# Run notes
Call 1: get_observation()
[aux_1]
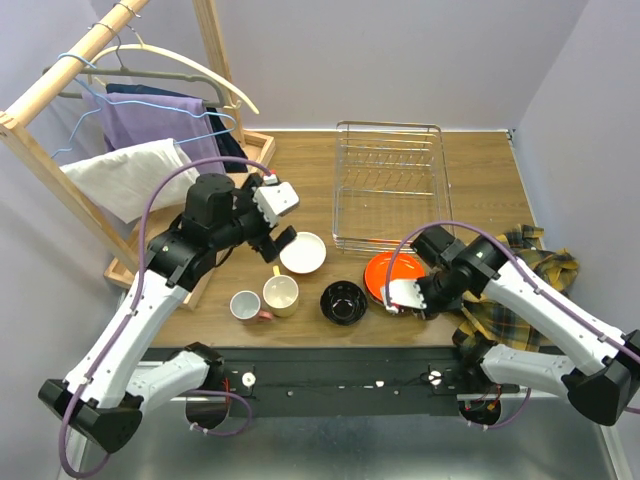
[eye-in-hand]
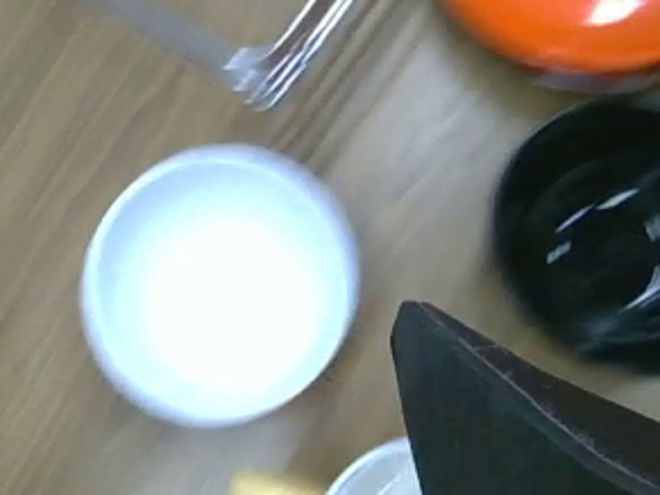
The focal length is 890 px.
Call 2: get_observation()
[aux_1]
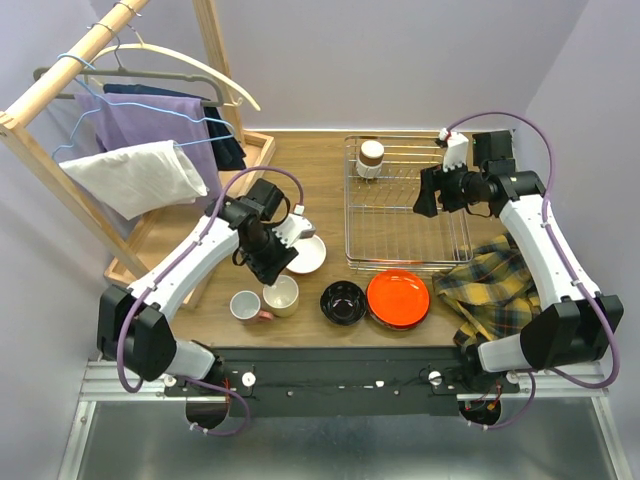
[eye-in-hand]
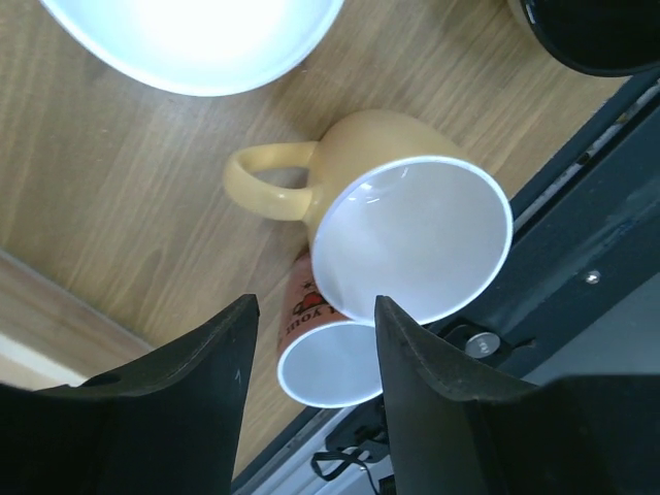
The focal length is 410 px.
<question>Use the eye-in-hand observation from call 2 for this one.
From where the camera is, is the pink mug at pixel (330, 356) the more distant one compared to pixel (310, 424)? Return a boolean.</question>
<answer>False</answer>
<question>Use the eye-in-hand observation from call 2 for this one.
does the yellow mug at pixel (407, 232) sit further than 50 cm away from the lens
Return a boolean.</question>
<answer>False</answer>
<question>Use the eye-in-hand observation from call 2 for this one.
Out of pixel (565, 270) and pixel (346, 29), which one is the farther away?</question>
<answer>Pixel (565, 270) is the farther one.</answer>
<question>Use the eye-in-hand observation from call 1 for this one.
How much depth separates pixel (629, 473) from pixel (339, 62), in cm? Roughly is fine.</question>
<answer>Close to 37 cm.</answer>
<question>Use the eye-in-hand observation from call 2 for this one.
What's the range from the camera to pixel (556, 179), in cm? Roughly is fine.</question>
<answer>The camera is 27 cm from pixel (556, 179).</answer>
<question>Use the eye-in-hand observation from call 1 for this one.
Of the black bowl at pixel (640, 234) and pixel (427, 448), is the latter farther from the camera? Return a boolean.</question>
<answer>False</answer>
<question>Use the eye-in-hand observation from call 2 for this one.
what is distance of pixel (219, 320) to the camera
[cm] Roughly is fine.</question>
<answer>Estimated at 11 cm.</answer>
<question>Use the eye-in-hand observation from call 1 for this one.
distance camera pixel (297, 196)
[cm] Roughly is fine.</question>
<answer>Depth: 40 cm.</answer>
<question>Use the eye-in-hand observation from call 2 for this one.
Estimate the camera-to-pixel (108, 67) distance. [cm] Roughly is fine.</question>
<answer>Close to 20 cm.</answer>
